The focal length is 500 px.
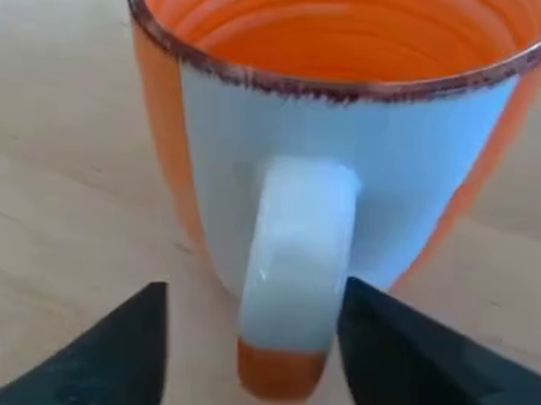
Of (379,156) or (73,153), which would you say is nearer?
(379,156)

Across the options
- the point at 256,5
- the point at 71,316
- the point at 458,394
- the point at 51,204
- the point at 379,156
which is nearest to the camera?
the point at 458,394

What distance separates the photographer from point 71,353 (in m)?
0.066

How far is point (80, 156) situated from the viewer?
0.215 meters

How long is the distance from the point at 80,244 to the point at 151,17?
117 millimetres

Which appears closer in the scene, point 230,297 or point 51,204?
point 230,297

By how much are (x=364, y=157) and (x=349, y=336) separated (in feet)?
0.117

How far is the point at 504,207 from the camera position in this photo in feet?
0.661

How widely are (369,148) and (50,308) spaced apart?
0.131 metres

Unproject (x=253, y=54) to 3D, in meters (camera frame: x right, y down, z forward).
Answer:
(-0.005, -0.042, 0.143)

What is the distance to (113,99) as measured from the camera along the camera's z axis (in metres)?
0.242

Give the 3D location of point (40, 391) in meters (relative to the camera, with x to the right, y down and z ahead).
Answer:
(-0.027, 0.023, 0.056)

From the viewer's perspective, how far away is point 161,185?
0.205 m

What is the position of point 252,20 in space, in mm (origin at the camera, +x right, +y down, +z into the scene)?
(-6, -50, 139)

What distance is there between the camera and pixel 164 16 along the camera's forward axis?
0.113 m

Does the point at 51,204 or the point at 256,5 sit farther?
the point at 51,204

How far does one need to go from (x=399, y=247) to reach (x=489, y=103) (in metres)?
0.035

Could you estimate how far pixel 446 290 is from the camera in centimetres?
17.6

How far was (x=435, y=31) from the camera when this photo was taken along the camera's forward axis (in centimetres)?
13.6

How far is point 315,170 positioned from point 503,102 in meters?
0.034

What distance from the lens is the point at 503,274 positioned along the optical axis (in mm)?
181

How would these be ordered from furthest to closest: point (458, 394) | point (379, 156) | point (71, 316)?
point (71, 316) → point (379, 156) → point (458, 394)

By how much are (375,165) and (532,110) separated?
183 millimetres
